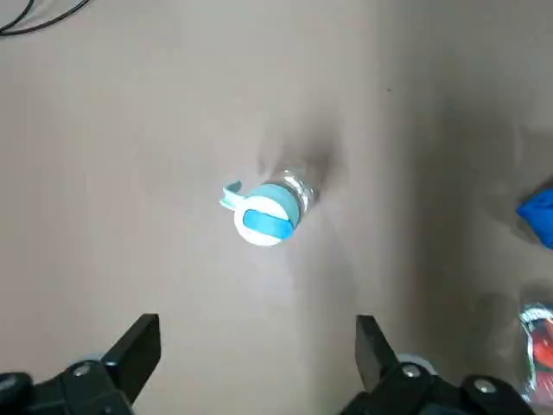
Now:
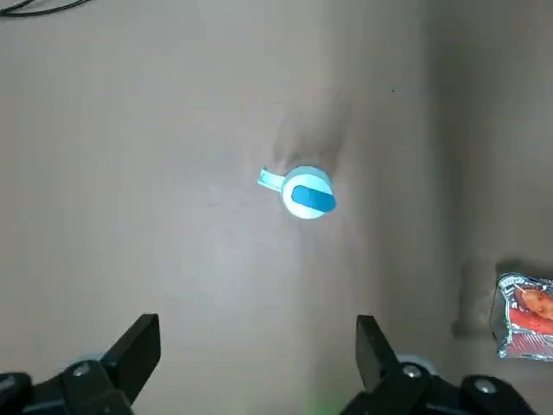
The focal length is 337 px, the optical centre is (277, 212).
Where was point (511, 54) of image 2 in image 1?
[539, 38]
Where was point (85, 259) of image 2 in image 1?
[83, 267]
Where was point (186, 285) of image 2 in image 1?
[175, 297]
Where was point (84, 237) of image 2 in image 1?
[80, 245]
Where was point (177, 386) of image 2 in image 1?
[171, 395]
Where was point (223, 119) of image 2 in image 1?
[205, 127]
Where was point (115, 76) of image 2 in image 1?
[100, 86]
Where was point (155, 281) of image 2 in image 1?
[146, 291]
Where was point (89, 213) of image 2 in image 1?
[84, 223]
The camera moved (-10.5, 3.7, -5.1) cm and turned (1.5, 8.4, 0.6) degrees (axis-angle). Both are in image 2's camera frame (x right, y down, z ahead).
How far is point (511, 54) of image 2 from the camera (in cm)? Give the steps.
Same point in image 1: (539, 38)
Lens distortion: small
Corrected for the turn = (539, 38) rotated by (-1.5, -8.4, -0.6) degrees = (463, 62)
Parallax in x = 463 - 511 = -48 px
Pixels from centre = 463 - 277 = 186 px
Depth = (focal length * move right - pixels from centre * move ahead) / parallax = (337 * (-10.5) - 186 * (-5.1)) / (-48) = (-3538.5 - (-948.6)) / (-48) = -2589.9 / (-48) = 54.0 cm
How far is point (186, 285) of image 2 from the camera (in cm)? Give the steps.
Same point in image 1: (175, 297)
Lens distortion: small
Corrected for the turn = (175, 297) rotated by (-1.5, -8.4, -0.6) degrees = (118, 313)
Parallax in x = 118 - 186 = -68 px
Pixels from centre = 118 - 277 = -159 px
Depth = (focal length * move right - pixels from centre * move ahead) / parallax = (337 * (-10.5) - (-159) * (-5.1)) / (-68) = (-3538.5 - 810.9) / (-68) = -4349.4 / (-68) = 64.0 cm
